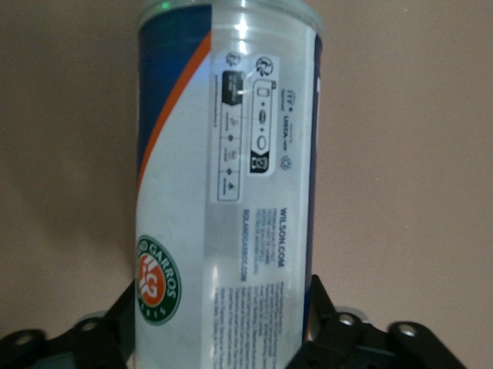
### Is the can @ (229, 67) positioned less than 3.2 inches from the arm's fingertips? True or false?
False

